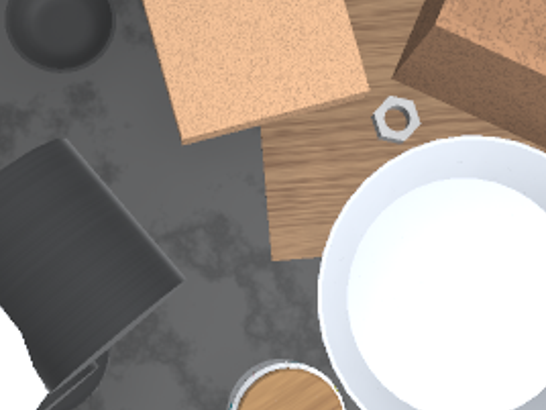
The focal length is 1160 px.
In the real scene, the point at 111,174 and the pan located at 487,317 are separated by 0.307 metres, point to point.
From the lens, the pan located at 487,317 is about 0.890 metres away.
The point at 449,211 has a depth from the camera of 0.896 metres.
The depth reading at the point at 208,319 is 0.882 metres.
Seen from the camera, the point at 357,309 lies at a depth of 0.884 metres.
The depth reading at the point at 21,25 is 0.884 metres.
